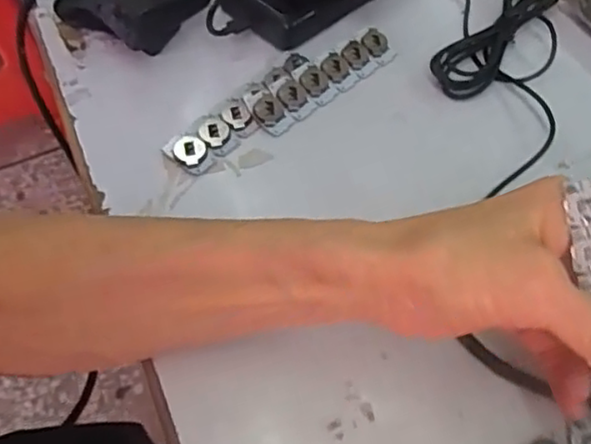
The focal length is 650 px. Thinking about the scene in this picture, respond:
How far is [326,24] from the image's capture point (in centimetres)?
43.5

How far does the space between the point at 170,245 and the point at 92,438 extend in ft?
0.904

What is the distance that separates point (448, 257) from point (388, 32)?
0.241 meters

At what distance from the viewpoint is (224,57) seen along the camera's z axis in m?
0.425

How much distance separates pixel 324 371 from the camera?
308mm

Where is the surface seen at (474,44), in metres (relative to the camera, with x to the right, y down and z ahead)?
(0.120, -0.119, 0.412)

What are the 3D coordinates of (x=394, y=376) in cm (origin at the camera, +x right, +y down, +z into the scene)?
(4.7, 6.9, 30.6)

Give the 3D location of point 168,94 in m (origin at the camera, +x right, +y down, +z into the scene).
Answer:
(-0.076, -0.081, 0.411)

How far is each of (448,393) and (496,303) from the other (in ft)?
0.282

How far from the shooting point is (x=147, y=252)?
0.280 metres

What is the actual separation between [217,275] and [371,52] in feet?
0.683

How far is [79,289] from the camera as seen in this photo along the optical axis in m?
0.284

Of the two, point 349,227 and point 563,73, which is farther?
point 563,73

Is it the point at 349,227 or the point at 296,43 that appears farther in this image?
the point at 296,43

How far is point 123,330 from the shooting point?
11.38 inches

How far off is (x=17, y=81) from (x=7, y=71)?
0.023 m

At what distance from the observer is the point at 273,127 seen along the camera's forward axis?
0.384 m

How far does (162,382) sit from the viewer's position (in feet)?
1.012

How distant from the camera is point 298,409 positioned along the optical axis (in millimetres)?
300
